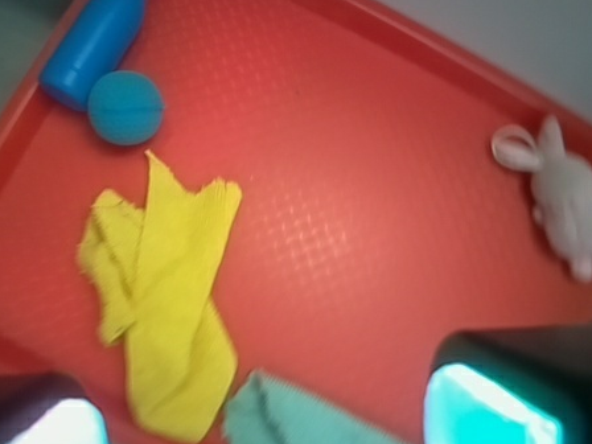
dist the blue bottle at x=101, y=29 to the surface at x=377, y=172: 18.1 centimeters
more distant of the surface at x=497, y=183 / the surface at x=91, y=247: the surface at x=497, y=183
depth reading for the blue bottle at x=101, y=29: 23.3 centimeters
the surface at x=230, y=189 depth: 24.5 centimeters
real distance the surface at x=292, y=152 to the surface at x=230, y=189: 4.7 centimeters
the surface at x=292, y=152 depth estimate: 26.5 centimeters
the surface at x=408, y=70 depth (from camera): 28.5 centimeters
